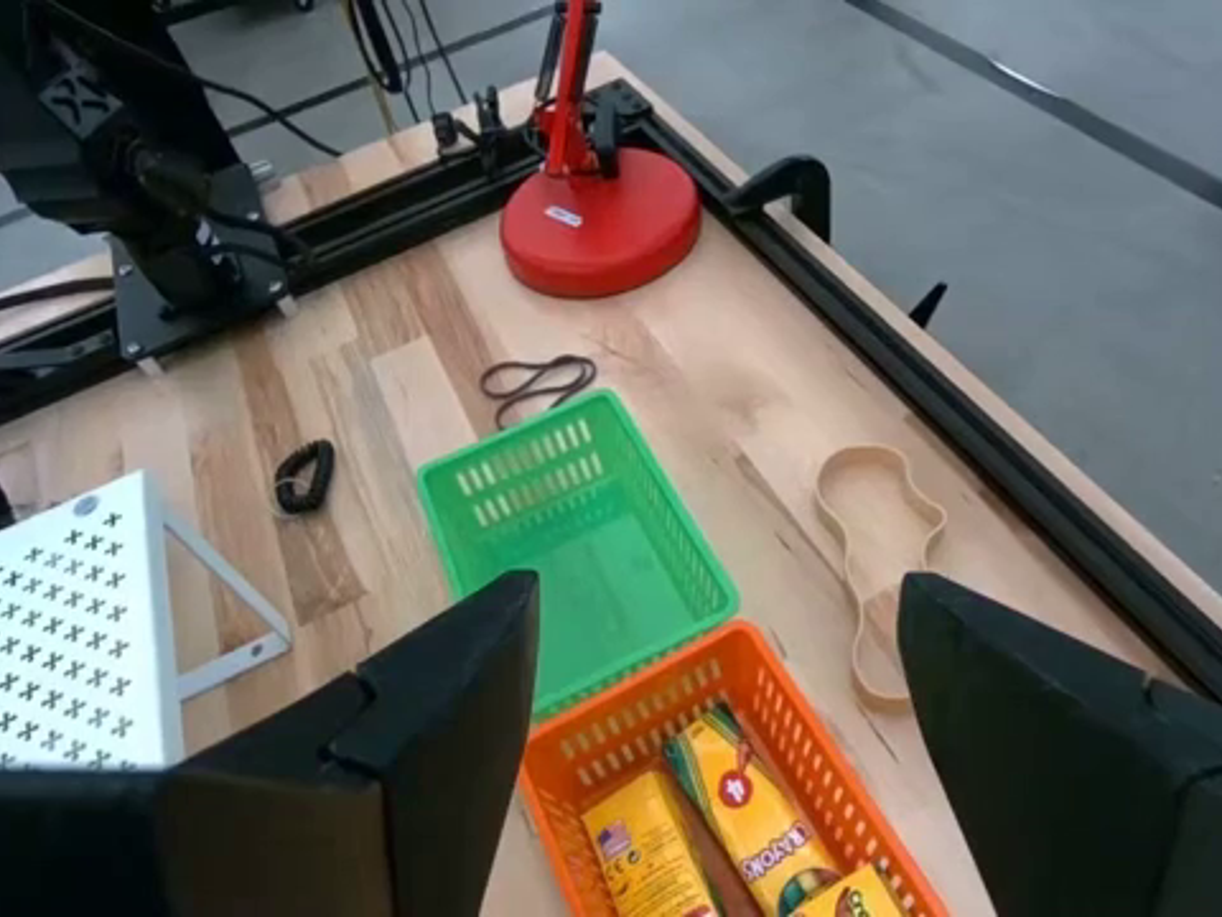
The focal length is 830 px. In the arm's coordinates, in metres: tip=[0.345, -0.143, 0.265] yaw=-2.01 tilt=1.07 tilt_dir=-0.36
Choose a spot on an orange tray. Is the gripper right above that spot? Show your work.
Orange tray: pixel (716, 801)
Where the gripper would land: below the picture
Offset right in the picture ≈ -0.020 m
Offset up in the picture ≈ 0.057 m
Picture right, in the arm's axes = (cos(yaw), sin(yaw)) = (cos(-2.01), sin(-2.01)) = (-0.425, -0.905)
Picture up, in the arm's axes = (-sin(yaw), cos(yaw)) = (0.905, -0.425)
Move = offset right × picture right + offset up × picture up = -0.020 × (-0.425, -0.905) + 0.057 × (0.905, -0.425) = (0.060, -0.006) m
Goal = tip + move = (0.345, -0.143) + (0.060, -0.006) = (0.405, -0.149) m
Distance to move = √(0.060² + (-0.006)²) = 0.060 m
Lined up (within 0.02 m)? 0.060 ≥ 0.02, so no
